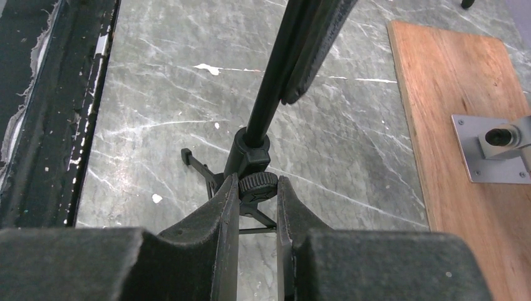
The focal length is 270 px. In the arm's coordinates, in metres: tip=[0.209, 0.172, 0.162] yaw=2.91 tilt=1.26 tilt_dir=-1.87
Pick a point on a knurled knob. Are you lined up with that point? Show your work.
Knurled knob: pixel (258, 182)
Spot straight below the gripper: (259, 183)
Error right in the image ~ -0.004 m
Error up in the image ~ -0.005 m
Image right, in the arm's axes = (cos(yaw), sin(yaw)) = (cos(2.91), sin(2.91)) = (-0.973, 0.230)
Image up, in the arm's axes = (-sin(yaw), cos(yaw)) = (-0.230, -0.973)
Move = error right * image right + error up * image up = -0.004 * (-0.973, 0.230) + (-0.005) * (-0.230, -0.973) = (0.005, 0.004) m
New position = tip + move = (0.209, 0.172) + (0.005, 0.004) = (0.214, 0.176) m
Length of the move = sqrt(0.005**2 + 0.004**2) = 0.006 m
Lined up (within 0.02 m)? 0.006 < 0.02, so yes
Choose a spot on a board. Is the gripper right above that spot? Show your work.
Board: pixel (438, 94)
Spot straight below the gripper: (259, 183)
Error right in the image ~ 0.289 m
Error up in the image ~ 0.188 m
Image right, in the arm's axes = (cos(yaw), sin(yaw)) = (cos(2.91), sin(2.91)) = (-0.973, 0.230)
Image up, in the arm's axes = (-sin(yaw), cos(yaw)) = (-0.230, -0.973)
Move = error right * image right + error up * image up = 0.289 * (-0.973, 0.230) + 0.188 * (-0.230, -0.973) = (-0.324, -0.116) m
New position = tip + move = (0.209, 0.172) + (-0.324, -0.116) = (-0.115, 0.056) m
Length of the move = sqrt((-0.324)**2 + (-0.116)**2) = 0.344 m
Lined up (within 0.02 m)? 0.344 >= 0.02, so no
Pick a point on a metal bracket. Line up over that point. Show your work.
Metal bracket: pixel (494, 147)
Spot straight below the gripper: (259, 183)
Error right in the image ~ 0.327 m
Error up in the image ~ 0.096 m
Image right, in the arm's axes = (cos(yaw), sin(yaw)) = (cos(2.91), sin(2.91)) = (-0.973, 0.230)
Image up, in the arm's axes = (-sin(yaw), cos(yaw)) = (-0.230, -0.973)
Move = error right * image right + error up * image up = 0.327 * (-0.973, 0.230) + 0.096 * (-0.230, -0.973) = (-0.340, -0.018) m
New position = tip + move = (0.209, 0.172) + (-0.340, -0.018) = (-0.131, 0.154) m
Length of the move = sqrt((-0.340)**2 + (-0.018)**2) = 0.340 m
Lined up before moving (within 0.02 m)? 0.340 >= 0.02, so no
